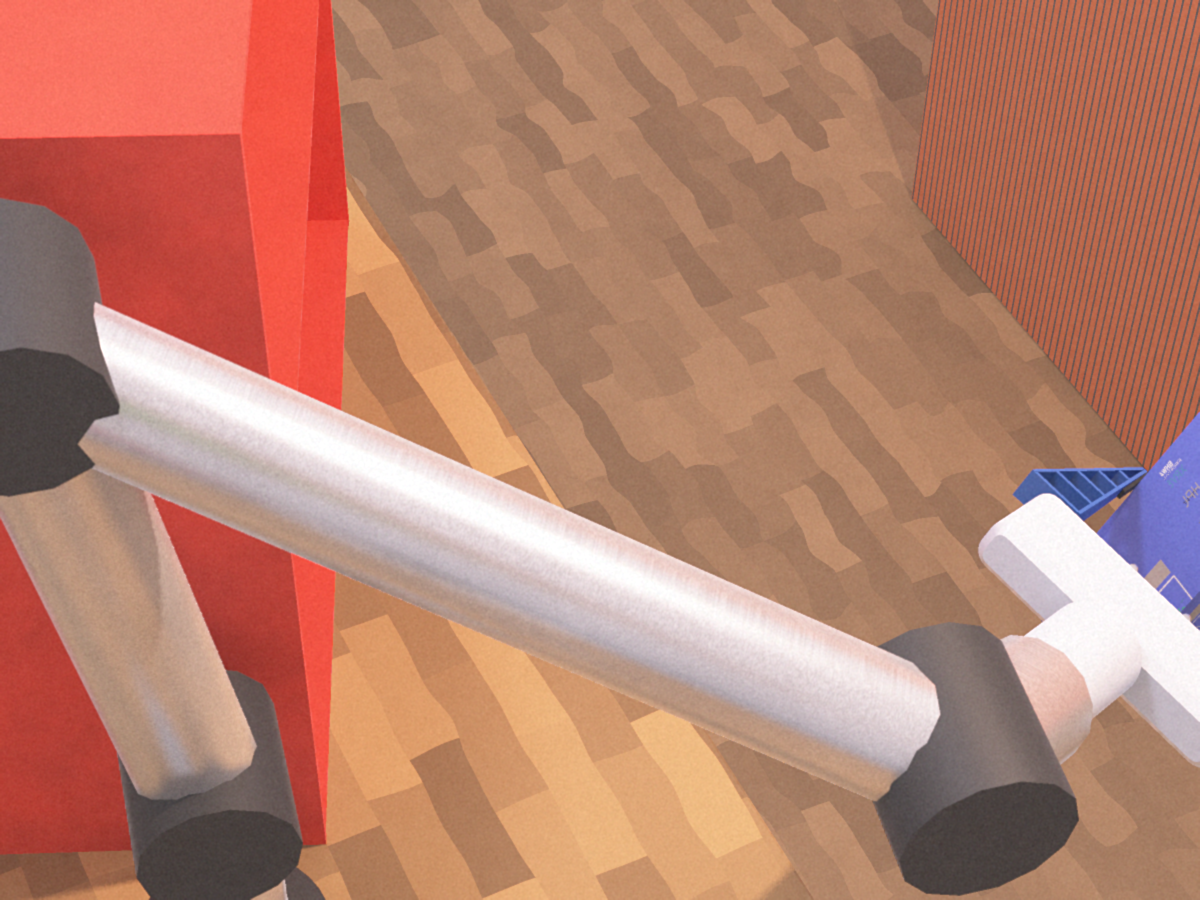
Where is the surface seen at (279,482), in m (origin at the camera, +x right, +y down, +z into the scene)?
(-0.122, 0.012, 0.944)

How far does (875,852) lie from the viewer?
238.8 cm

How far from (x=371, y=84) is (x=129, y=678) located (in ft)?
7.21

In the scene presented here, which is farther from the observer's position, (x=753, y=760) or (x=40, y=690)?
(x=753, y=760)

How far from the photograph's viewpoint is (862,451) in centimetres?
275.1

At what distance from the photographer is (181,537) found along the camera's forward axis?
1.16 metres

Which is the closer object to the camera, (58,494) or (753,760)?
(58,494)

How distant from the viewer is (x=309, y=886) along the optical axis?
129.0cm

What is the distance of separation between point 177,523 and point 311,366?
0.45 meters

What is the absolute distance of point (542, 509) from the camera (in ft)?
3.22

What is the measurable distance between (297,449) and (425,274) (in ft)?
6.58

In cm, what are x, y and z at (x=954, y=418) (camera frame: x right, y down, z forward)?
(40.0, -3.6, 278.8)

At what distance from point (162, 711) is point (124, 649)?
4.7cm

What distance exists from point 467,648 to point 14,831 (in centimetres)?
27.8

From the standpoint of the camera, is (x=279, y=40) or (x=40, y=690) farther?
(x=279, y=40)

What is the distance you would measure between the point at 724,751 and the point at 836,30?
1190 millimetres

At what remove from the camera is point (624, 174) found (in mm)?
3068

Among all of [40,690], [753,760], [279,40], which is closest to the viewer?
[40,690]

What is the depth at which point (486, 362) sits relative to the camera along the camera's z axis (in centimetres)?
284.0

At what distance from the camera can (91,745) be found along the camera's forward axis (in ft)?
4.18

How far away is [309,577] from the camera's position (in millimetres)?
1472

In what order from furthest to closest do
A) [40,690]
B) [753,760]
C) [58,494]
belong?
1. [753,760]
2. [40,690]
3. [58,494]

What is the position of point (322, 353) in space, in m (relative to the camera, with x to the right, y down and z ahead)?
(-0.180, -0.062, 1.601)
